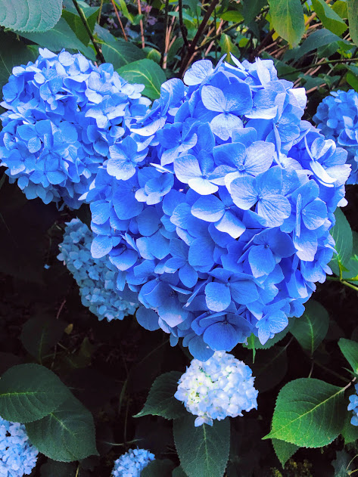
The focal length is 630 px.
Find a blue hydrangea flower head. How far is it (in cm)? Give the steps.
Pixel: (221, 205)
Endpoints: (194, 355), (248, 63)
Span in pixels = sqrt((248 - 194)**2 + (355 - 63)**2) = 297 px
Actual span ~ 22.2 cm
Distance = focal length * actual span / span in pixels = 630 * 22.2 / 297 = 47.1 cm
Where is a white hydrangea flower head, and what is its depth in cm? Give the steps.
Pixel: (217, 388)
Endpoints: (174, 395), (253, 382)
Span in pixels = sqrt((253 - 174)**2 + (395 - 382)**2) = 80 px
Actual span ~ 7.7 cm
Distance = focal length * actual span / span in pixels = 630 * 7.7 / 80 = 60.6 cm
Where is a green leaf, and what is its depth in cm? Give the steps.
Pixel: (308, 413)
Endpoints: (263, 438), (343, 397)
Span in pixels = sqrt((343 - 263)**2 + (438 - 397)**2) = 90 px
Actual span ~ 9.2 cm
Distance = focal length * actual span / span in pixels = 630 * 9.2 / 90 = 64.4 cm
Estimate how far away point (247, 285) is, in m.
0.450
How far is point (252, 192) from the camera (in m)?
0.443
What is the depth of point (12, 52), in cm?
61.2
